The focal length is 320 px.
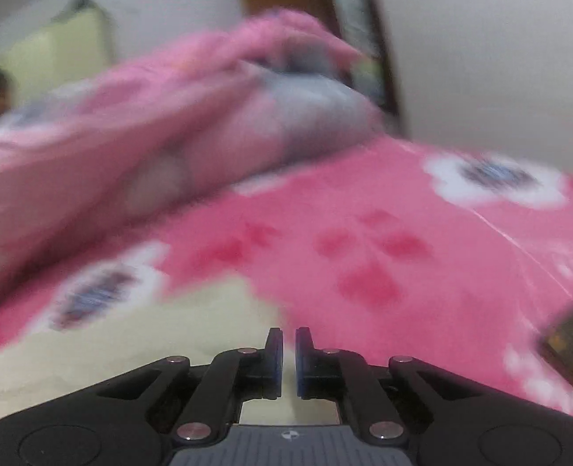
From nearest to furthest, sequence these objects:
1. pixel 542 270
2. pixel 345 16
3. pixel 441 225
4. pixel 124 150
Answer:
1. pixel 542 270
2. pixel 441 225
3. pixel 124 150
4. pixel 345 16

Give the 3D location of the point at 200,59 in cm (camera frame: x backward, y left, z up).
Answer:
(-57.7, 17.0, 34.7)

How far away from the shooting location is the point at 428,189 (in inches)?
16.26

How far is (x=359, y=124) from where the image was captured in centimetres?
67.7

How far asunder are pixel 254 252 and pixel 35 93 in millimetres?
2143

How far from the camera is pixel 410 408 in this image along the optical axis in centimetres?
6.6

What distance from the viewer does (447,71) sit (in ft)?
4.283

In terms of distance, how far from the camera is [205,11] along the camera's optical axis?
6.414ft

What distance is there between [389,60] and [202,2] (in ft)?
4.560

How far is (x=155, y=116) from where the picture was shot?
0.485 meters

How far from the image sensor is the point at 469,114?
1290mm

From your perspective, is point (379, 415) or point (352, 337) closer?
point (379, 415)

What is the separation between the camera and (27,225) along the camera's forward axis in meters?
0.426

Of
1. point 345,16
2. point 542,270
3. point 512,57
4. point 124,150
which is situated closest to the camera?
point 542,270

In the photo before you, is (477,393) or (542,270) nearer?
(477,393)

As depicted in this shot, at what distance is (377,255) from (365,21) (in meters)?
2.775

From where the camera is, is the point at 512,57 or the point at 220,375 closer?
the point at 220,375

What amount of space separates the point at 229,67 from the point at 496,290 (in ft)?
2.051

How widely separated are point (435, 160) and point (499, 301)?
371 mm

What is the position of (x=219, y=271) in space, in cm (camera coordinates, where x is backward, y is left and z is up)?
(-35.8, 7.4, -4.2)

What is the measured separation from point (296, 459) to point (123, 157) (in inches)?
21.56

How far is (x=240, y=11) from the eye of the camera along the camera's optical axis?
199.2 centimetres

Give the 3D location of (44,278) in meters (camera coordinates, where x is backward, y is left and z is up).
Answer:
(-0.492, 0.452, -0.075)
